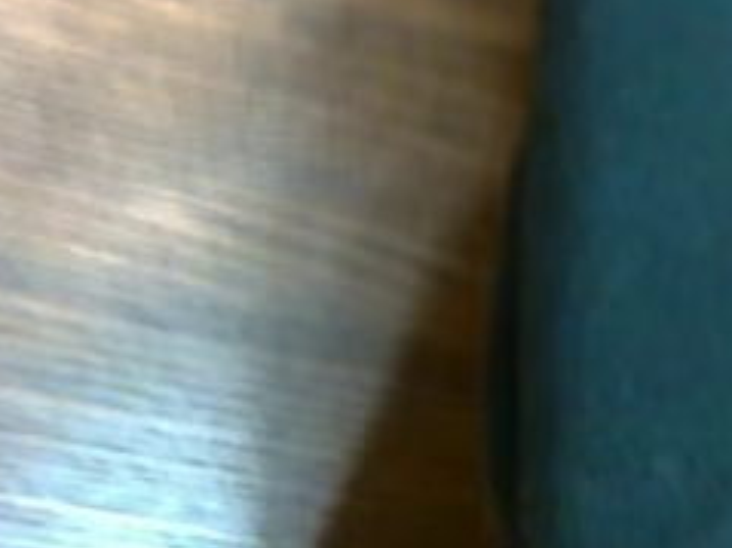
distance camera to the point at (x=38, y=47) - 19.0 centimetres.
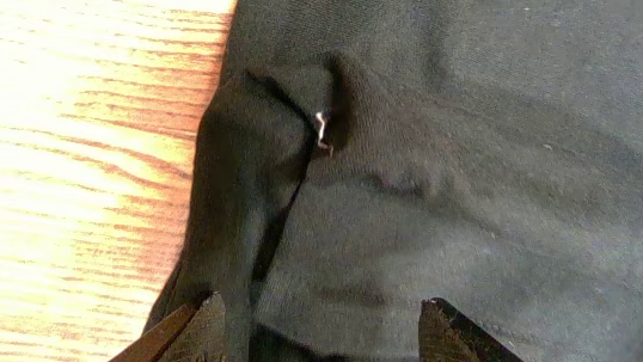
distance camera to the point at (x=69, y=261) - 13.5 centimetres.
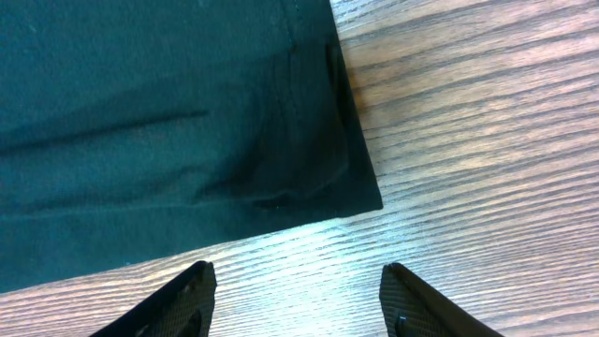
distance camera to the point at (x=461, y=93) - 12.3 centimetres.
